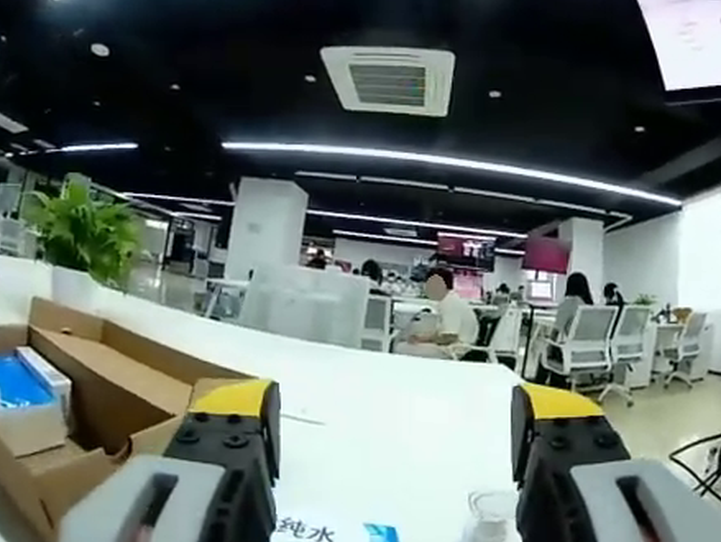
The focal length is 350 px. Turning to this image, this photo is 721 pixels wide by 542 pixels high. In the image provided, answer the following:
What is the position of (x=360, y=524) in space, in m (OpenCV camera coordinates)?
(-0.005, 0.239, 0.260)

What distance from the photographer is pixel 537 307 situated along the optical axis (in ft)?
10.19

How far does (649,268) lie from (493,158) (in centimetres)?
280.0

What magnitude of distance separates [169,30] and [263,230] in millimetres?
3072

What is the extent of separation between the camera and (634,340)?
2409mm

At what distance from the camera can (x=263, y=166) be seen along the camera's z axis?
4.47m

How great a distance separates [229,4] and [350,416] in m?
2.55

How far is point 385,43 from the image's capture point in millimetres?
2060

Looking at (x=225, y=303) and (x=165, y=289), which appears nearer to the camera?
(x=225, y=303)

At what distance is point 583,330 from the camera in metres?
2.23

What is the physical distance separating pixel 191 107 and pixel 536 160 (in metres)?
3.82

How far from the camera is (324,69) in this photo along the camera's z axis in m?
2.44

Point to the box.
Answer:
[78,398]

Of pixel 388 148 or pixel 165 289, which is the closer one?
pixel 388 148

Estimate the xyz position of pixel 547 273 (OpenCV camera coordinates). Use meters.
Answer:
(1.878, 0.064, 3.143)

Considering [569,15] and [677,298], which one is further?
[677,298]

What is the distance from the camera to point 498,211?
14.988 ft

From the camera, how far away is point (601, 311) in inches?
84.32
